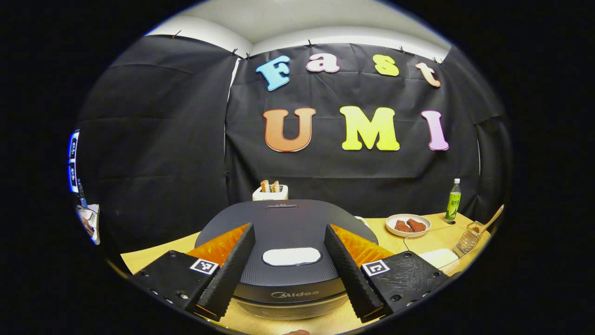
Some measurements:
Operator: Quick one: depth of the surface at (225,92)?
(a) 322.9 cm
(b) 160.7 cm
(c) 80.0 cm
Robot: c
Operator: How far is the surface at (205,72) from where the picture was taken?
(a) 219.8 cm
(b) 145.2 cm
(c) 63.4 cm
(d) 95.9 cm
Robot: c
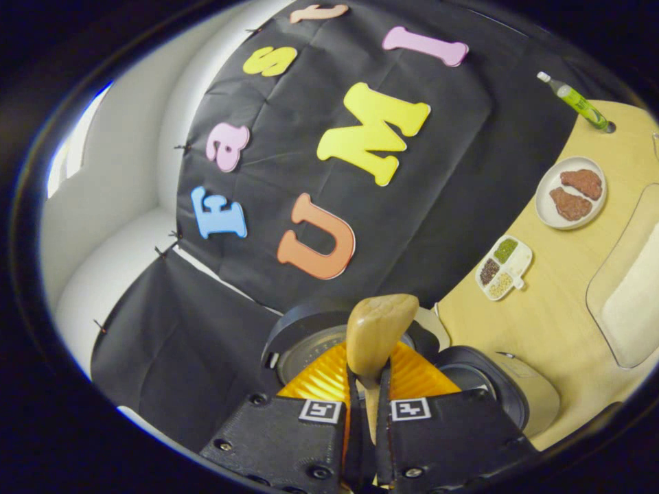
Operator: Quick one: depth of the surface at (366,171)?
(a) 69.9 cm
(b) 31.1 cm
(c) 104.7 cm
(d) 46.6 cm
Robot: a
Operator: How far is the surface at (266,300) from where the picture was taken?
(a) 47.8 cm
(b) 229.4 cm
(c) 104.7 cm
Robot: c
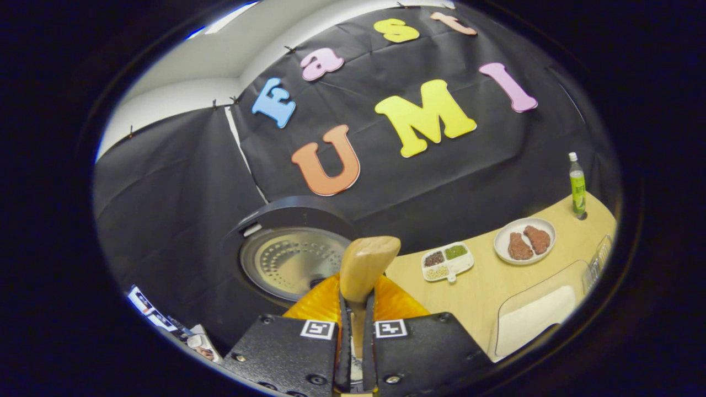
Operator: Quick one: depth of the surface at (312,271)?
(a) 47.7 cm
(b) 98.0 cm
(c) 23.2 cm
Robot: c
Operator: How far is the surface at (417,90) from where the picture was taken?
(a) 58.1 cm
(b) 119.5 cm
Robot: a
